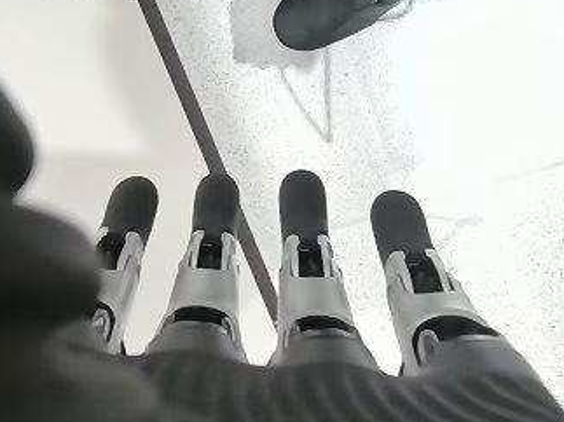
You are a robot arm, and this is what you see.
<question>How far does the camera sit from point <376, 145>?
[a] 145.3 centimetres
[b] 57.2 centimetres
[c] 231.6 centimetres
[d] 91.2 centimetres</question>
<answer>b</answer>
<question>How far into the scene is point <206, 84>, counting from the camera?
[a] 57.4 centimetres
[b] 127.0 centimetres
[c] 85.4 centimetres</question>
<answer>a</answer>
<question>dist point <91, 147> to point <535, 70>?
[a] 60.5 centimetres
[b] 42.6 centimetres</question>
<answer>b</answer>
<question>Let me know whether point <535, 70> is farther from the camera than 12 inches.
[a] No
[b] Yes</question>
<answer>b</answer>
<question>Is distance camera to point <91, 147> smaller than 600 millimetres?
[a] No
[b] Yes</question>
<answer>b</answer>
